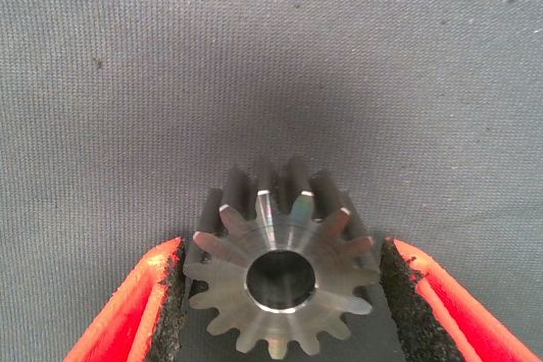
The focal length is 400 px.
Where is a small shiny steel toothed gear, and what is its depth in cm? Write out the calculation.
Position in the image: (281, 249)
Edges: (186, 274), (371, 244)
Span in the image = sqrt((371 - 186)^2 + (274 - 244)^2) = 187 px
Actual span ≈ 3.9 cm
Depth = focal length * actual span / span in the image = 400 * 3.9 / 187 = 8.3 cm
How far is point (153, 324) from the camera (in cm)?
7.1
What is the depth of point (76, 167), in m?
0.101
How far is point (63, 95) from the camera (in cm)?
9.6
